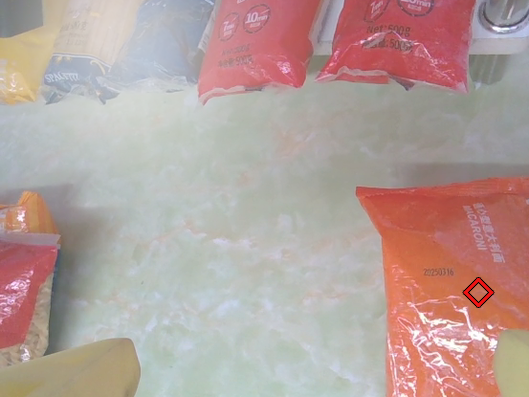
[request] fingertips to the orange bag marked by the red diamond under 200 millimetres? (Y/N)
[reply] Y
